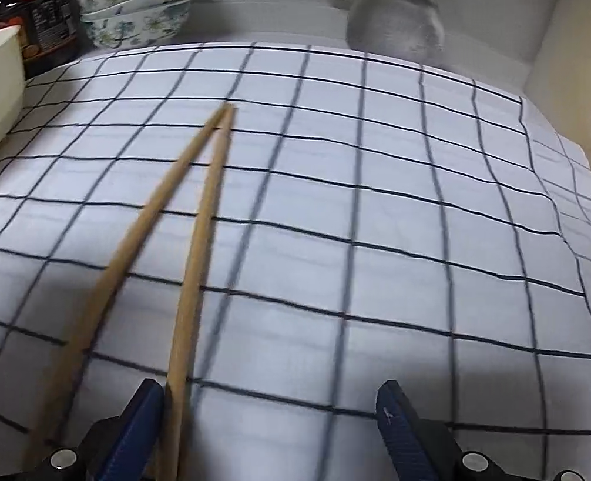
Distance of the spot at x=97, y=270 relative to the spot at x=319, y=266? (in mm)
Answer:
99 millimeters
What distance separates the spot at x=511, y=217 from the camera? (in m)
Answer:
0.189 meters
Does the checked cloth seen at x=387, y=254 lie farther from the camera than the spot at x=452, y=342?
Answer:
yes
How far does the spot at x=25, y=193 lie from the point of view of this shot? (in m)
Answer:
0.176 meters
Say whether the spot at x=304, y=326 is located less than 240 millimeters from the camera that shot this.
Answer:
yes
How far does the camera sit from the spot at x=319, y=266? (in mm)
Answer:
155 millimeters
